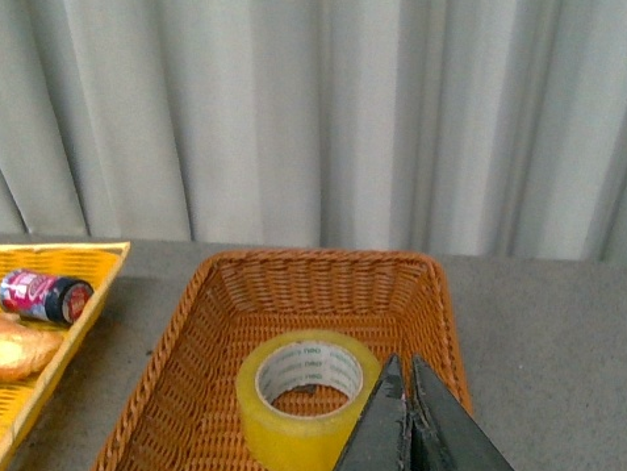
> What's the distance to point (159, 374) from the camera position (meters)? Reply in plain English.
It's about 0.400 metres away.
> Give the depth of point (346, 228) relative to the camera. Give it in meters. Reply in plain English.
Maybe 0.686 metres.
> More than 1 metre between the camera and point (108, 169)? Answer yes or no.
no
